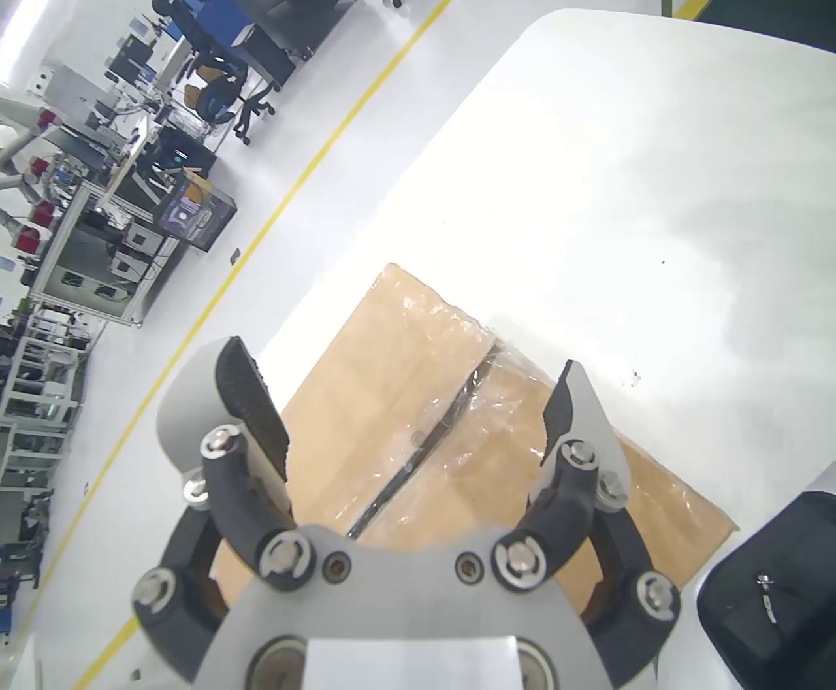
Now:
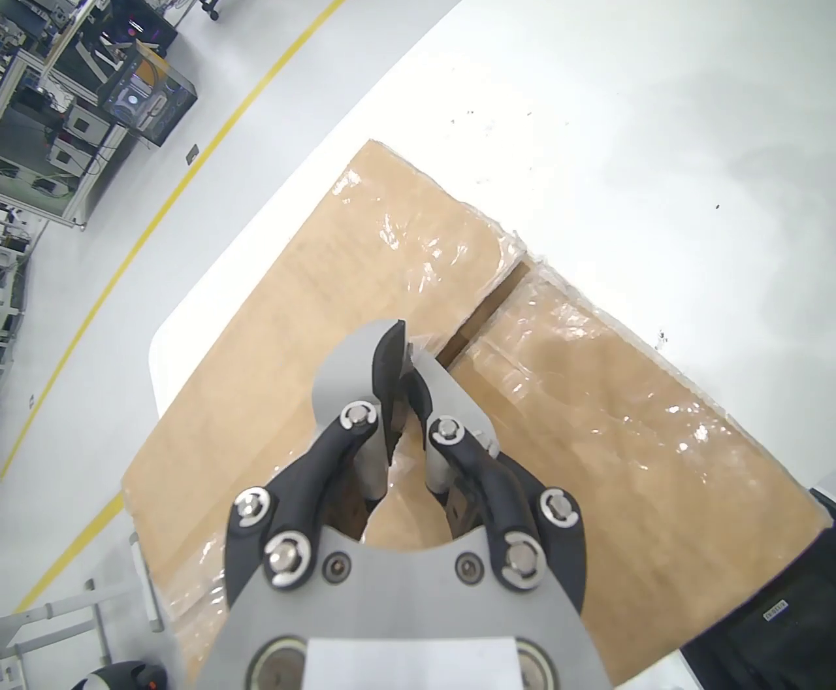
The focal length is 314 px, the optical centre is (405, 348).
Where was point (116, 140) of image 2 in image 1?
[169, 250]
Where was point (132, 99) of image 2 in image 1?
[182, 215]
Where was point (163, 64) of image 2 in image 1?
[206, 184]
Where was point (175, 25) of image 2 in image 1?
[214, 150]
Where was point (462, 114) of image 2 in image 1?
[451, 216]
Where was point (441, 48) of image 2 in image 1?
[429, 168]
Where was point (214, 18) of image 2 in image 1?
[247, 143]
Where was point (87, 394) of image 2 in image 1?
[139, 478]
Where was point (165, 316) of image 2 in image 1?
hidden
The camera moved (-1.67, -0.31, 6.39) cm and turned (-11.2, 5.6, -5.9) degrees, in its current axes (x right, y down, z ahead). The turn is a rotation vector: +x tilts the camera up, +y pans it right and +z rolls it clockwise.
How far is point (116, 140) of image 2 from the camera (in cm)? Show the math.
Same point in image 1: (169, 250)
Lens distortion: too large to triangulate
Depth ≈ 219.8 cm
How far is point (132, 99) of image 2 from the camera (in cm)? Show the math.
Same point in image 1: (182, 215)
Lens distortion: too large to triangulate
Depth ≈ 185.4 cm
